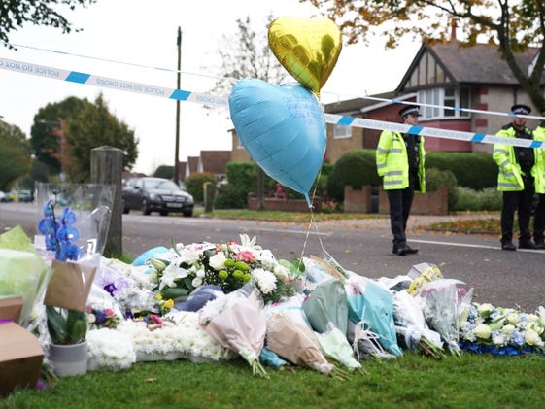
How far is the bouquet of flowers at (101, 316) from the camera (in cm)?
402.3
